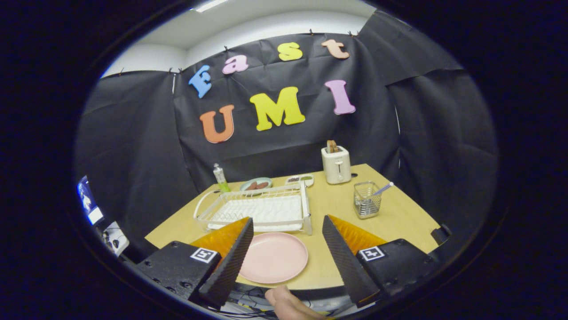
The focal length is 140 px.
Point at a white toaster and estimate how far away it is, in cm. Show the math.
Pixel: (336, 160)
Edge pixels: (323, 166), (350, 163)
Size in the image = √((350 - 323)² + (166 - 163)²) = 27 px
Actual size ≈ 12.6 cm
Distance from the camera = focal length × actual size / size in the image = 140 × 12.6 / 27 = 65.3 cm
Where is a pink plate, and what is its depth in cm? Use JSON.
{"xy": [275, 262], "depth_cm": 25.7}
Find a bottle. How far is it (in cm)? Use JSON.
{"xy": [219, 176], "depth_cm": 73.9}
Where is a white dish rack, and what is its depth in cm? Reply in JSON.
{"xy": [277, 208], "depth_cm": 53.0}
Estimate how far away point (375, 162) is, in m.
0.898
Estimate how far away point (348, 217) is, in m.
0.393
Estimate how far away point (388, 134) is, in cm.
82.9
